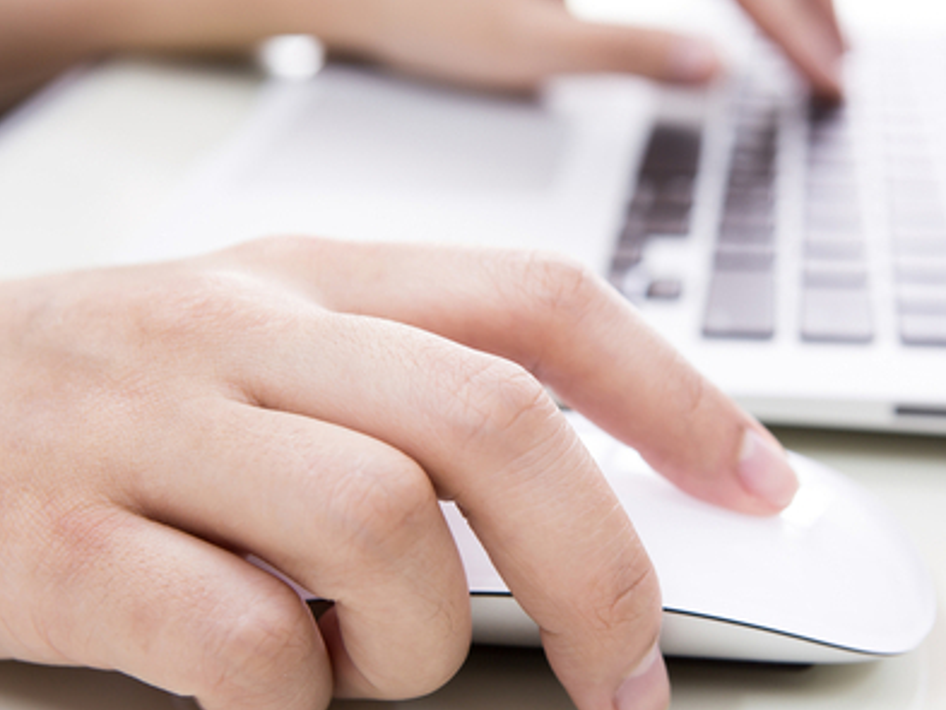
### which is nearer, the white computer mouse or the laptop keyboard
white computer mouse

